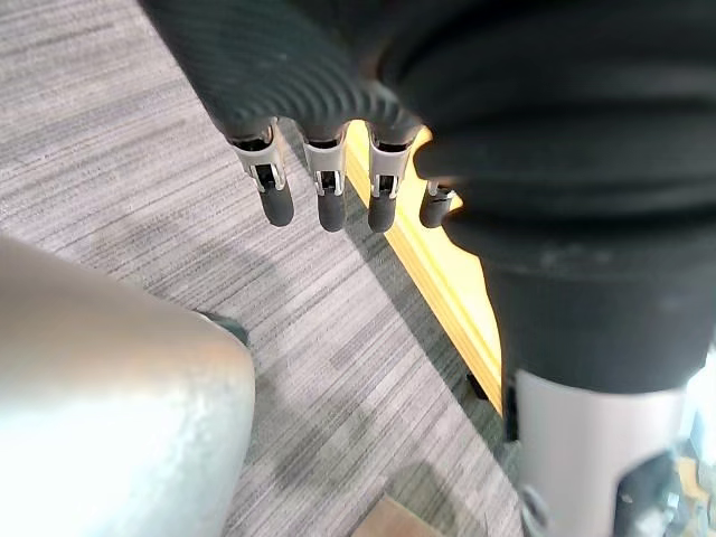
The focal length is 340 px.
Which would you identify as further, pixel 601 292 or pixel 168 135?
pixel 168 135

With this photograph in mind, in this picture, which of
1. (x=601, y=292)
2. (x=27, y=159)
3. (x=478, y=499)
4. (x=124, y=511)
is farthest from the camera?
(x=478, y=499)

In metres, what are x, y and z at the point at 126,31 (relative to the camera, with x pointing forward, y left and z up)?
(0.512, 0.378, 0.388)

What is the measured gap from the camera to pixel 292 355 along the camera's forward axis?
54.6 centimetres

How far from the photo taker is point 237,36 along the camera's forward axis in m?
0.063

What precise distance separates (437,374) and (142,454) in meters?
0.623

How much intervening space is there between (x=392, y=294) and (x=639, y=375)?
599 millimetres

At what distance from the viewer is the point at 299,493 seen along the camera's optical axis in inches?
20.18

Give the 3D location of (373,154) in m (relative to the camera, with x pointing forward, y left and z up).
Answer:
(0.126, -0.001, 0.047)

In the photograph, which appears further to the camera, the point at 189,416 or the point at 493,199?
the point at 189,416

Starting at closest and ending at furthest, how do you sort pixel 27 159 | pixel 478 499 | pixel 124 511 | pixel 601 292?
pixel 601 292 → pixel 124 511 → pixel 27 159 → pixel 478 499

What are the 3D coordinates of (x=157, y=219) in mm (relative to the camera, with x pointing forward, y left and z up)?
(490, 312, 89)

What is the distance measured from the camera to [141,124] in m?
0.501

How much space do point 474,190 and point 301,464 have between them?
56.4 centimetres

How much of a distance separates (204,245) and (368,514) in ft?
1.683

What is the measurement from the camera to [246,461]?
19.17 inches

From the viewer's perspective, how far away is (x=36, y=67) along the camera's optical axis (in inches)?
17.70

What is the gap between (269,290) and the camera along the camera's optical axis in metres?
0.547

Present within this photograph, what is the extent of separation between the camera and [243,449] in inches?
5.72

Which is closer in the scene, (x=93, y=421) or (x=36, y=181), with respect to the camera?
(x=93, y=421)

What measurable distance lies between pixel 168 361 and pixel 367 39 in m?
0.119

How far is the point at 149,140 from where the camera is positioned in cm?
50.2

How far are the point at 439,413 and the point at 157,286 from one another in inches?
21.26
